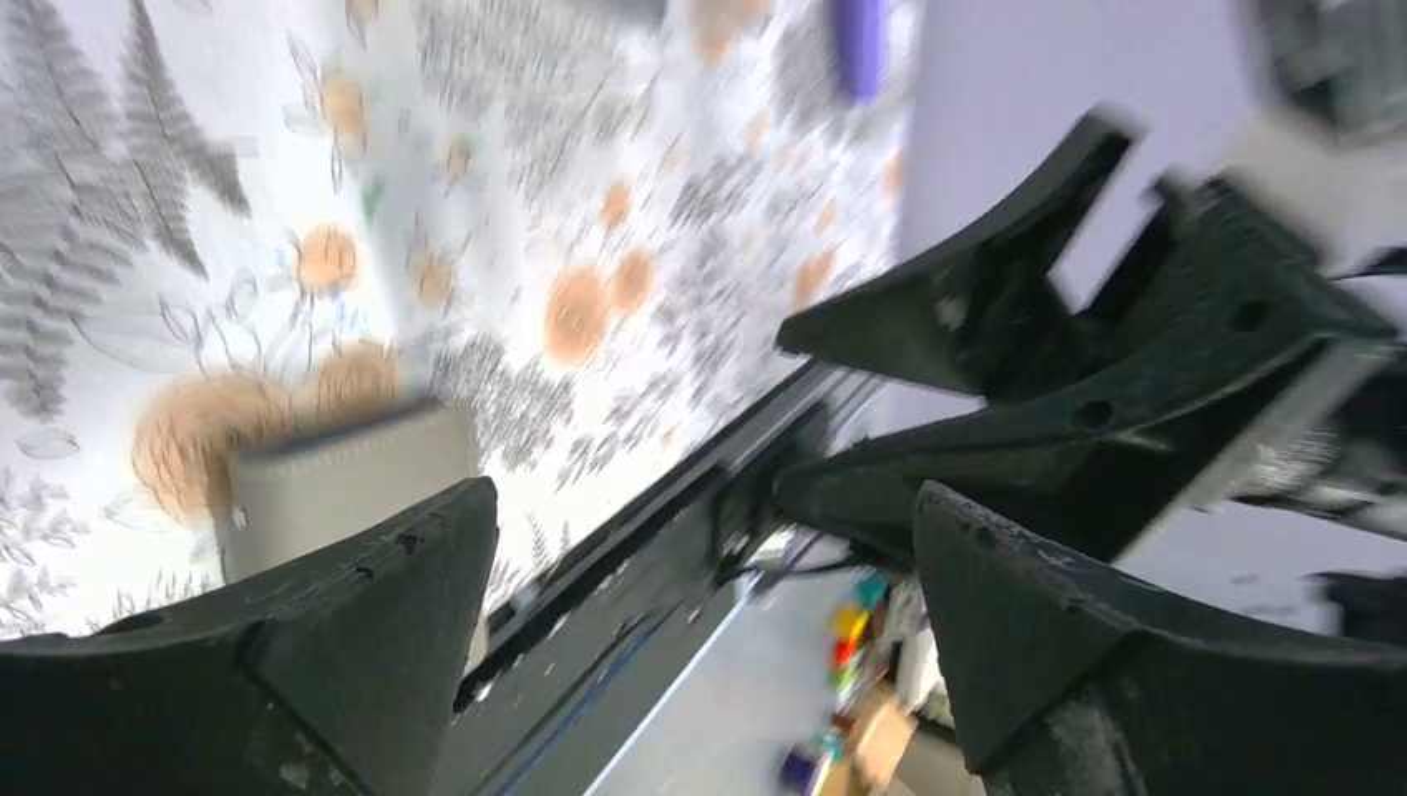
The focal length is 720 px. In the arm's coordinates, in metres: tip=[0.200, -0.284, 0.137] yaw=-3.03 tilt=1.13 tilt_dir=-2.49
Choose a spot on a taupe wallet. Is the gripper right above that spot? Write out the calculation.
Taupe wallet: pixel (329, 481)
Where the gripper would land: (313, 387)
Gap right in the picture ≈ -0.006 m, ignoring height (the point only appears right of the landing spot because of the viewpoint)
Gap up in the picture ≈ -0.026 m
Picture right, in the arm's axes = (cos(yaw), sin(yaw)) = (cos(-3.03), sin(-3.03)) = (-0.994, -0.111)
Picture up, in the arm's axes = (-sin(yaw), cos(yaw)) = (0.111, -0.994)
Move = gap right · picture right + gap up · picture up = -0.006 · (-0.994, -0.111) + (-0.026) · (0.111, -0.994) = (0.003, 0.027) m
Goal = tip + move = (0.200, -0.284) + (0.003, 0.027) = (0.203, -0.257) m
Distance to move = √(0.003² + 0.027²) = 0.027 m
Lined up (within 0.02 m)? 0.027 ≥ 0.02, so no
